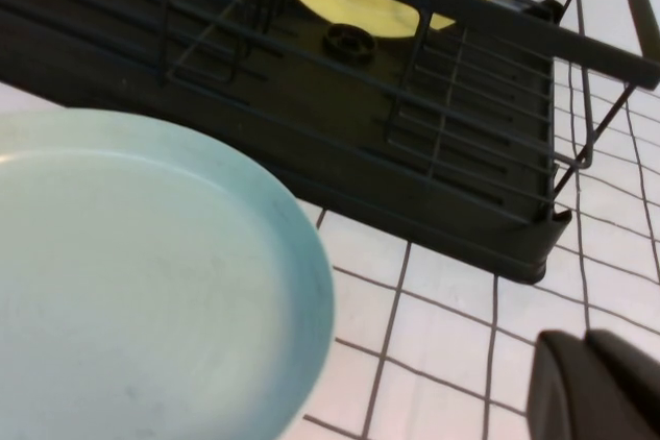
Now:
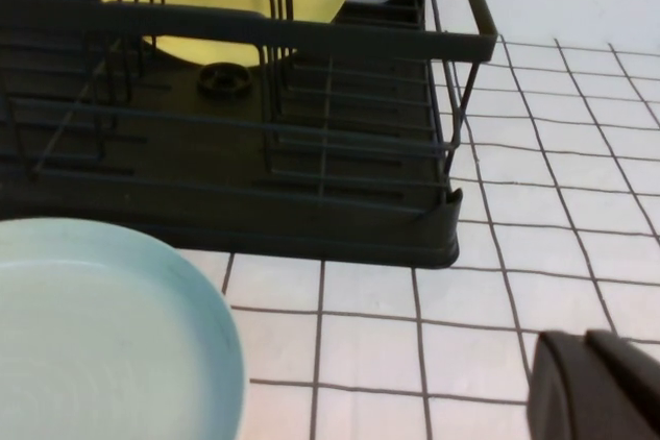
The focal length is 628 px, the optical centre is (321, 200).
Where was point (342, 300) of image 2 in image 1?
[422, 285]
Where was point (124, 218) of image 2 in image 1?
[234, 146]
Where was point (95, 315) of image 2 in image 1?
[191, 228]
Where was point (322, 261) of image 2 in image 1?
[409, 242]
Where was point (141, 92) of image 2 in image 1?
[269, 31]
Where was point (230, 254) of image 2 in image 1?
[323, 210]
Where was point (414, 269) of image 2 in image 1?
[497, 276]
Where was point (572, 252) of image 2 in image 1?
[655, 307]
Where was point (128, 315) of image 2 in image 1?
[222, 237]
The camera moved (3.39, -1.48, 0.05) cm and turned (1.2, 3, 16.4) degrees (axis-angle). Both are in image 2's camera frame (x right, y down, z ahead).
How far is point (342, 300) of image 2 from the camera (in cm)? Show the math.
In image 1: (422, 285)
Lens distortion: small
With the camera's turn undone = (422, 285) rotated by (-1.2, -3, -16.4) degrees = (411, 270)
Shift in x = 411 - 342 = 69 px
Pixels from centre = 411 - 321 = 90 px
Depth = (focal length * move right - pixels from centre * move ahead) / shift = (628 * 3.39 - 90 * 0.05) / 69 = (2128.92 - 4.5) / 69 = 2124.42 / 69 = 30.8 cm
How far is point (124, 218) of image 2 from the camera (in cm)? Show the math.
In image 1: (234, 146)
Lens distortion: small
With the camera's turn undone = (234, 146) rotated by (-1.2, -3, -16.4) degrees = (191, 190)
Shift in x = 191 - 124 = 67 px
Pixels from centre = 191 - 321 = -130 px
Depth = (focal length * move right - pixels from centre * move ahead) / shift = (628 * 3.39 - (-130) * 0.05) / 67 = (2128.92 - (-6.5)) / 67 = 2135.42 / 67 = 31.9 cm
